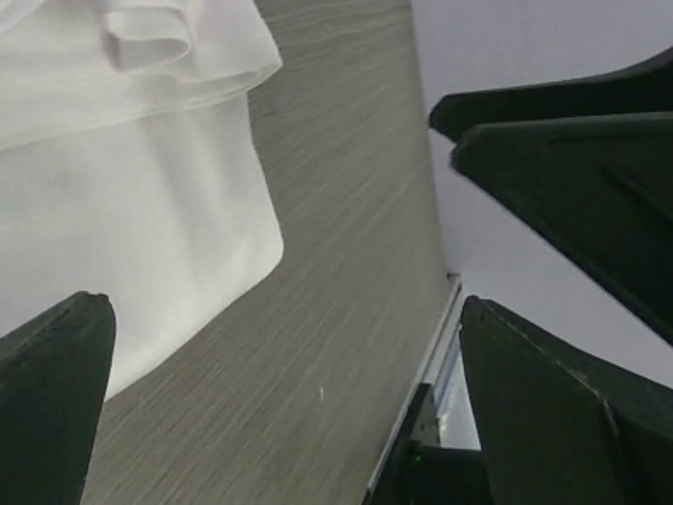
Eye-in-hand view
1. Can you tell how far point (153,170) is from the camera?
Its depth is about 21.0cm.
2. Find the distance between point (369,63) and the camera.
About 49.8cm.
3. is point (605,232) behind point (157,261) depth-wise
No
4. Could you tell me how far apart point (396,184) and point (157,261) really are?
The distance is about 36.3cm.
